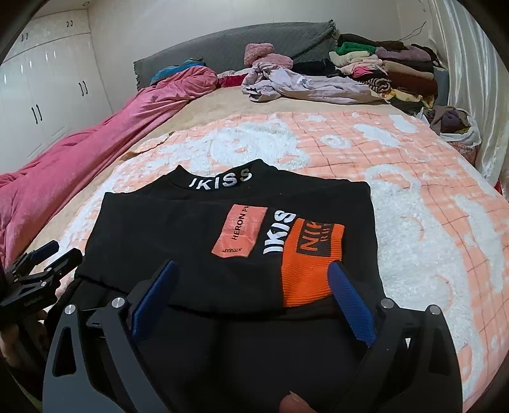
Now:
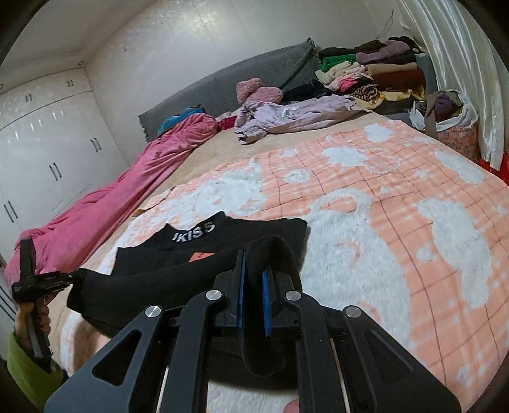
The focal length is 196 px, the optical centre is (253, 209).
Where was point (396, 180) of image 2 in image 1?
[433, 172]
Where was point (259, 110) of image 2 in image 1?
[274, 72]
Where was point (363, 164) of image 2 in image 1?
[401, 147]
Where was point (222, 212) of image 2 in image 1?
[260, 160]
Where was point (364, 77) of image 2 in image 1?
[380, 70]
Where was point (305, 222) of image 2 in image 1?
[369, 189]
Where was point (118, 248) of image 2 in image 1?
[106, 194]
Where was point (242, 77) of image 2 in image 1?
[253, 39]
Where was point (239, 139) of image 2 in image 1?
[250, 95]
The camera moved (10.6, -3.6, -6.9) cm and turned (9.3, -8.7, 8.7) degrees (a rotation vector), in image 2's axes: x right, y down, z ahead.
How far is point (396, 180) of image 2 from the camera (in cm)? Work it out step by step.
Match in image 1: (433, 172)
Lens distortion: too large to triangulate
Depth ≈ 26.6 cm
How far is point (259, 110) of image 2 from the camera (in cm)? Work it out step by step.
Match in image 1: (274, 72)
Lens distortion: too large to triangulate
Depth ≈ 93.8 cm
